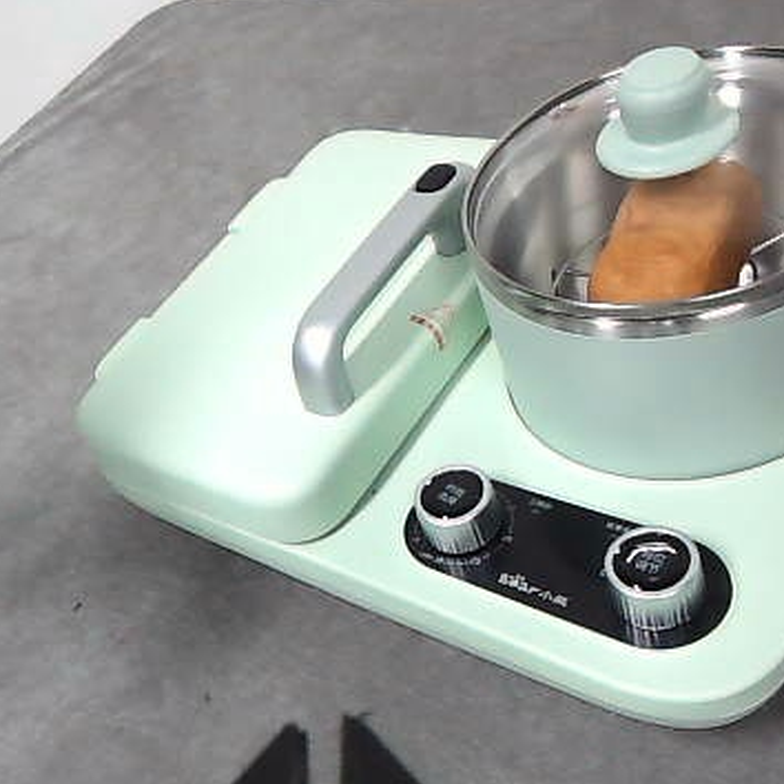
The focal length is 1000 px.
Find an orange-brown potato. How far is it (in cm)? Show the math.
Position in the image: (683, 238)
Endpoints: (612, 231), (758, 231)
Size in pixels = 758 − 612 = 146 px
Actual size ≈ 5.9 cm
Distance = focal length × actual size / size in pixels = 1000 × 5.9 / 146 = 40.4 cm
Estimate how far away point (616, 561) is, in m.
0.37
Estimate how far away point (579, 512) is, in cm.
40.5
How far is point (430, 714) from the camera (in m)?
0.43
